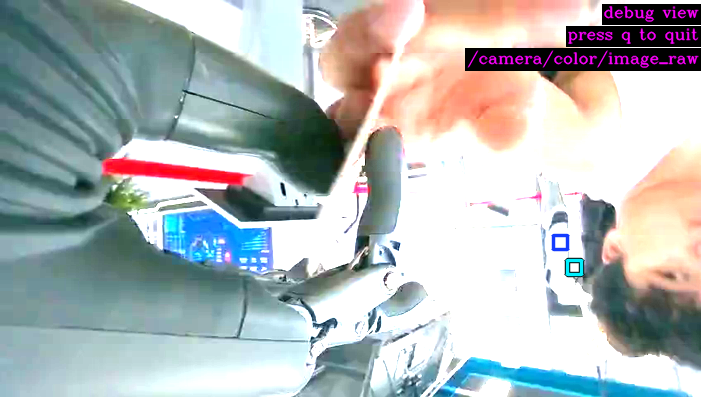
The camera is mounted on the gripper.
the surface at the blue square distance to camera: 1.54 meters
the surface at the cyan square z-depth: 1.55 meters
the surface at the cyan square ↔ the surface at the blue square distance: 0.13 meters
